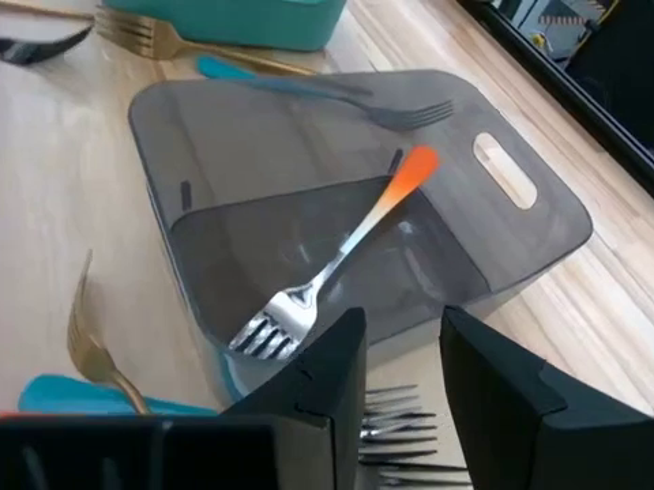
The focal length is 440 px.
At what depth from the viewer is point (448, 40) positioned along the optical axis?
0.487 meters

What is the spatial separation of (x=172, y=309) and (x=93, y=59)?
209 mm

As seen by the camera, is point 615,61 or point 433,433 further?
point 615,61

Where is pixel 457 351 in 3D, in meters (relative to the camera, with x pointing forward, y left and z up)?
(0.090, -0.027, -0.022)

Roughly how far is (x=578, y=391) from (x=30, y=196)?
0.890 ft

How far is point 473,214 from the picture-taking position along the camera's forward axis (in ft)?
0.949

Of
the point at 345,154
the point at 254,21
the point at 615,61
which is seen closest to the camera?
the point at 345,154

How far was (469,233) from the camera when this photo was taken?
0.295 meters

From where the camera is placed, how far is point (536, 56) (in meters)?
0.483

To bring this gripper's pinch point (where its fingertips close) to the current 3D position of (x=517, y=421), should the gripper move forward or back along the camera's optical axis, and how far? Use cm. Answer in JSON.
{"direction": "back", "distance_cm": 4.3}

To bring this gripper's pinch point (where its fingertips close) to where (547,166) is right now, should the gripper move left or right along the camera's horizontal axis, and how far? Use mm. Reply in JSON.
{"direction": "right", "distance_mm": 101}

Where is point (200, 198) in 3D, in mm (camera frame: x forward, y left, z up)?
(272, 74, 28)

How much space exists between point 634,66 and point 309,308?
8.118 feet

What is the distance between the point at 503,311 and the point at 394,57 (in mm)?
280

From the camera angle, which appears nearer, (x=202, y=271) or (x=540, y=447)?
(x=540, y=447)

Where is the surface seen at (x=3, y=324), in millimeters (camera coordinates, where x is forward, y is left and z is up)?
(206, 141, -35)

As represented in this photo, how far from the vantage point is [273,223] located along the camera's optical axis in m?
0.273

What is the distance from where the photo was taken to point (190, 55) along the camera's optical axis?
1.162 feet

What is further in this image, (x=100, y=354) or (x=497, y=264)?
(x=497, y=264)

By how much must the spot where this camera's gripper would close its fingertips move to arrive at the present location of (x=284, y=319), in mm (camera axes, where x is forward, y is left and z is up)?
(122, 42, -19)

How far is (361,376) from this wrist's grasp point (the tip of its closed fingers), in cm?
2.8

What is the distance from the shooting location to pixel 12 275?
8.65 inches

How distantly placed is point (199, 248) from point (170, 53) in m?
0.177

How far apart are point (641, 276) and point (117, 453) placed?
15.40 inches

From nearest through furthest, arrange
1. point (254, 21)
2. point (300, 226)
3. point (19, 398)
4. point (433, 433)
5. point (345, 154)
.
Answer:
1. point (19, 398)
2. point (433, 433)
3. point (300, 226)
4. point (345, 154)
5. point (254, 21)

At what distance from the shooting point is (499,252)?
0.277 m

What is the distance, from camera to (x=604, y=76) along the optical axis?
2.082 metres
